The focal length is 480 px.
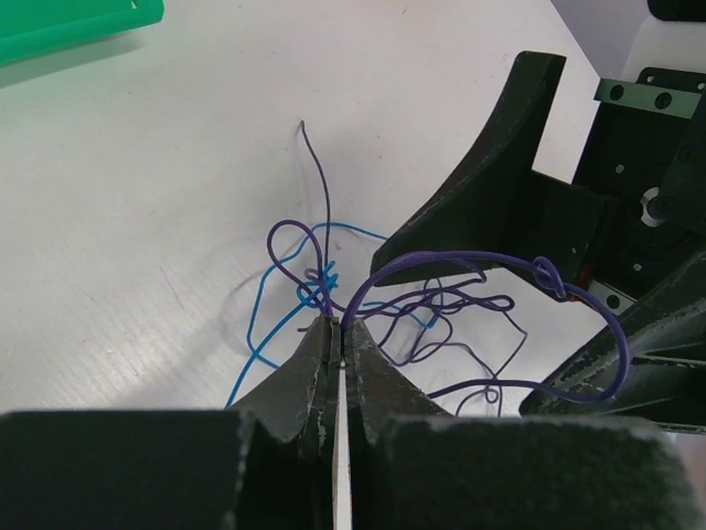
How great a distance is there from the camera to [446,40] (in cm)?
44.1

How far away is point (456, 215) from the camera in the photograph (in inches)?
8.25

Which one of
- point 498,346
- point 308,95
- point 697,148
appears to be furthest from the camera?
point 498,346

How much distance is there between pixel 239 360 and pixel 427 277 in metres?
0.106

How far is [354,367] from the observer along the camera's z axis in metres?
0.101

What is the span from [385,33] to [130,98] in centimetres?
22.5

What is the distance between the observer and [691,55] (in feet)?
0.576

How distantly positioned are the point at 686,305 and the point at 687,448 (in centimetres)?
44.5

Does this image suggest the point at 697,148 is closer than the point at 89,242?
Yes

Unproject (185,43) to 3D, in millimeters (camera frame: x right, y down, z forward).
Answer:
(-100, -132, 284)

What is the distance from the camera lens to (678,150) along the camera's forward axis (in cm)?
17.1

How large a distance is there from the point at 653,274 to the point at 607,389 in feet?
0.243

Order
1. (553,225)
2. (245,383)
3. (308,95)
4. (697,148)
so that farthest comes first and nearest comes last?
1. (308,95)
2. (245,383)
3. (553,225)
4. (697,148)

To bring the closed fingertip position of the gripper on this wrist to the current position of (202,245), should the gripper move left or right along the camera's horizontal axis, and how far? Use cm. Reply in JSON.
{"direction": "left", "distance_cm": 7.7}

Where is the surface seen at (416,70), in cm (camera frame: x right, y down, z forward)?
(5.3, -16.3, 40.3)

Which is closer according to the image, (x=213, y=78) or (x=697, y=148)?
(x=697, y=148)

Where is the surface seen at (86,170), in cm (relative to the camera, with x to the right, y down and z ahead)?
(-13.0, -4.6, 23.2)

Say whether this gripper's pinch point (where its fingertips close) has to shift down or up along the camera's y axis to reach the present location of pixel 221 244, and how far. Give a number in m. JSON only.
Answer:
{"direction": "up", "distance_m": 0.031}

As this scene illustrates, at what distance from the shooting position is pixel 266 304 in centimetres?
26.5

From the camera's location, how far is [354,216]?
0.319 metres

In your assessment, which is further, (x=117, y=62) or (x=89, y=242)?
(x=117, y=62)

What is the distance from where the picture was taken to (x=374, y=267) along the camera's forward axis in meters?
0.205

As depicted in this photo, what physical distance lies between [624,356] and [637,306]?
16mm

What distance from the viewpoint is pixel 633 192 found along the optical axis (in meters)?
0.194

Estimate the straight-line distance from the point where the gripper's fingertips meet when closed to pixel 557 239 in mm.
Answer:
117

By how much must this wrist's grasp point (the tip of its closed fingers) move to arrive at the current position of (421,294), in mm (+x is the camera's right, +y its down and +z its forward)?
(49, 0, 175)

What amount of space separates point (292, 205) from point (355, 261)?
53 mm
